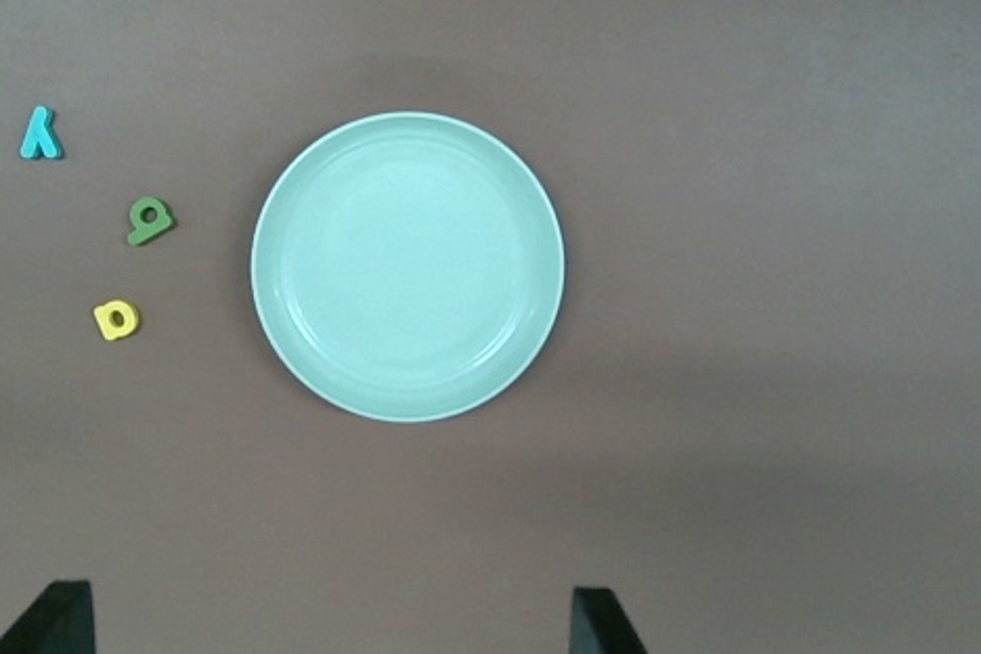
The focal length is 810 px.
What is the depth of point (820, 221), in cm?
53.5
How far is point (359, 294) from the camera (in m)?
0.538
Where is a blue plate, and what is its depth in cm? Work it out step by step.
Location: (409, 252)
Edge pixels: (252, 267), (562, 267)
Size in pixels = 562 - 252 = 310 px
True size ≈ 19.8 cm
Depth = focal length * true size / size in pixels = 810 * 19.8 / 310 = 51.7 cm
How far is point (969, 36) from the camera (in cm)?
51.5
